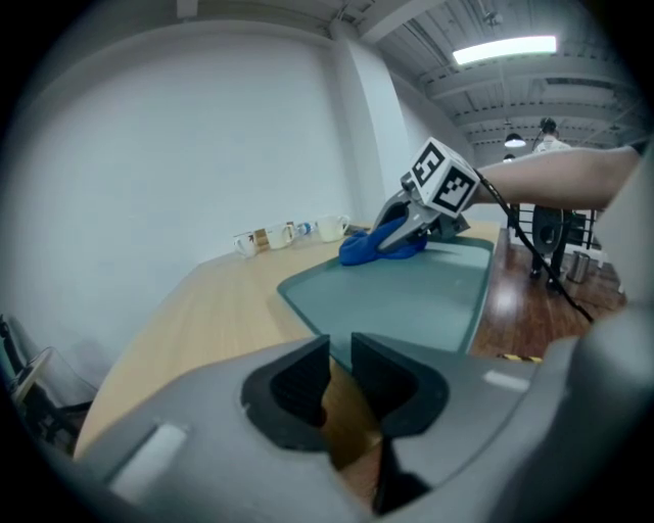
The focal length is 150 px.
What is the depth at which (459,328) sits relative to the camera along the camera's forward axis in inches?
4.16

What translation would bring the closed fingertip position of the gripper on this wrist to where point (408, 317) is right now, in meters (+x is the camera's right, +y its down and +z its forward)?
(0.072, 0.004, 0.030)

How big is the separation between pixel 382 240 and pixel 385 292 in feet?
0.35

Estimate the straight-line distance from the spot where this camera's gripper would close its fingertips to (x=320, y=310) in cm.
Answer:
7.6

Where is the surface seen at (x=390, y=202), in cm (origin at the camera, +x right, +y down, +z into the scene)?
(11.3, -10.5, 26.0)

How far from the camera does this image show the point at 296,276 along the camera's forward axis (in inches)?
10.74

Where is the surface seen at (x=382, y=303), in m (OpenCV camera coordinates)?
(0.063, 0.051, 0.170)

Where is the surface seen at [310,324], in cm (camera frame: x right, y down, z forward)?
(-2.0, 7.0, 15.9)

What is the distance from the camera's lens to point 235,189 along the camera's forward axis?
2.506ft

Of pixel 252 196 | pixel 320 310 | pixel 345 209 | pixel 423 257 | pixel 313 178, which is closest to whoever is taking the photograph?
pixel 320 310

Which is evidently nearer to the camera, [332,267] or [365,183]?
[332,267]

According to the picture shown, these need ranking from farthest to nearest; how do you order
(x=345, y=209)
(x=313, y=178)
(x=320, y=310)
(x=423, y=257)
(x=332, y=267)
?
1. (x=345, y=209)
2. (x=313, y=178)
3. (x=332, y=267)
4. (x=423, y=257)
5. (x=320, y=310)

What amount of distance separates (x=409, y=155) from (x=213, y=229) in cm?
155.1

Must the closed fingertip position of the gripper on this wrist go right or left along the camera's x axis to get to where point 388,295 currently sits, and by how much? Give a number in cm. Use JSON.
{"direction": "right", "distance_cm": 6.7}

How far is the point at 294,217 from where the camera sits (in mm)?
975

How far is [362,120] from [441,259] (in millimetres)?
1245

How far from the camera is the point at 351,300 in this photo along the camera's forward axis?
0.19 metres

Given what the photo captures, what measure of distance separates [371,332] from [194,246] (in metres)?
1.01

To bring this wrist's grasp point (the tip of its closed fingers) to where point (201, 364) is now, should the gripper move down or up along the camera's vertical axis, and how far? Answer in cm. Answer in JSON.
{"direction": "down", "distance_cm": 6.7}

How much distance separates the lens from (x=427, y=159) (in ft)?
0.46

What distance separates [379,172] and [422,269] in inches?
39.92

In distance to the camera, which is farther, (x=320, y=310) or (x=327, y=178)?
(x=327, y=178)

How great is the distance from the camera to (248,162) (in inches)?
29.89

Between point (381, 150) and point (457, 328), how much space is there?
3.954ft

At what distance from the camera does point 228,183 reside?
735 mm

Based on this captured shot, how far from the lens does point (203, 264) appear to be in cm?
68.0

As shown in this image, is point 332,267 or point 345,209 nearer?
point 332,267
